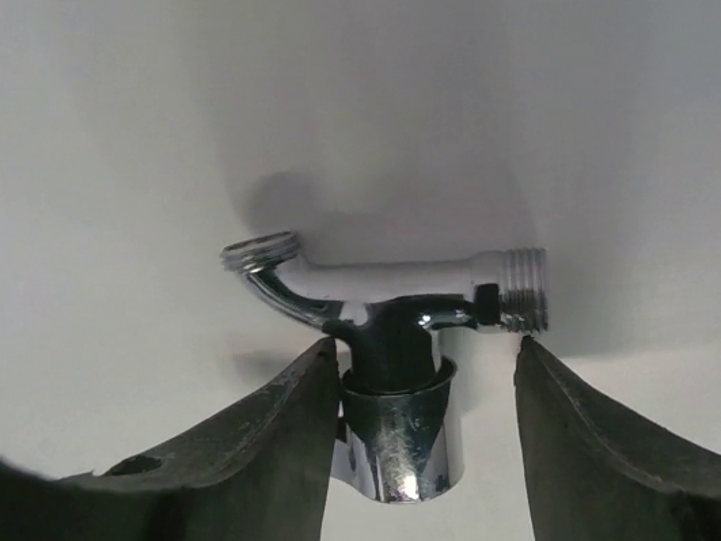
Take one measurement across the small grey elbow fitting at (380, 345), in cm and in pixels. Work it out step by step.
Real span: about 5.9 cm
Endpoints: (370, 497), (386, 264)
Apparent span = sqrt((386 - 370)^2 + (497 - 264)^2) = 234 px
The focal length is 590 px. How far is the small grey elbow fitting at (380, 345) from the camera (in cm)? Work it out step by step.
Depth = focal length * real span / apparent span = 590 * 5.9 / 234 = 14.9 cm
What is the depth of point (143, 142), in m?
0.14
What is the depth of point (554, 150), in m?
0.13
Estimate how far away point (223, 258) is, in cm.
14.6
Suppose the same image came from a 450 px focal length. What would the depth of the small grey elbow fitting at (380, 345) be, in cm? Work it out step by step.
Depth = focal length * real span / apparent span = 450 * 5.9 / 234 = 11.3 cm
